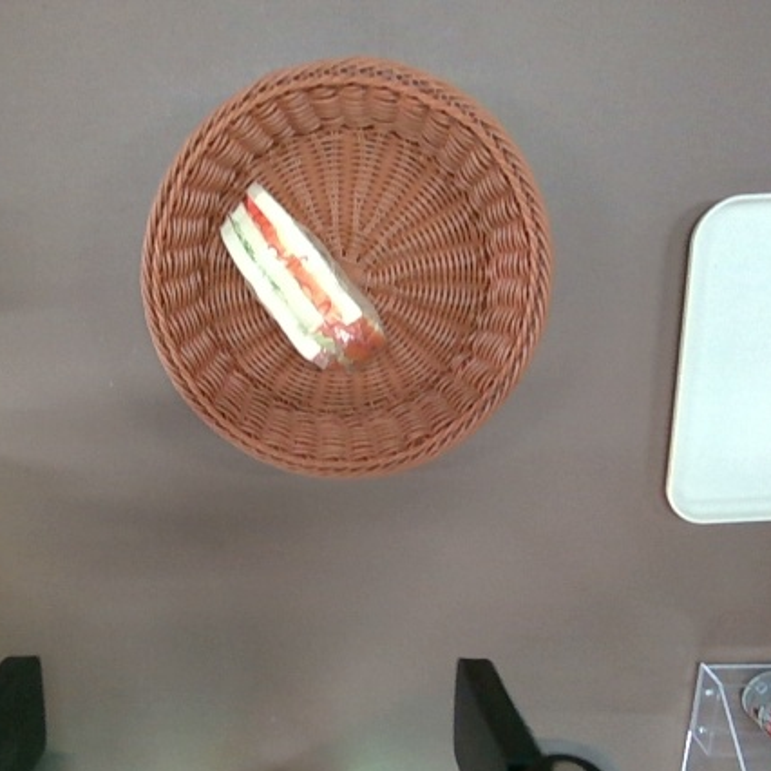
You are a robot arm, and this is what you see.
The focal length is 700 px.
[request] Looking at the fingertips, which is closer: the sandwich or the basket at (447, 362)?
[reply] The sandwich.
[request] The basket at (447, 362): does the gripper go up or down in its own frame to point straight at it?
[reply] Up.
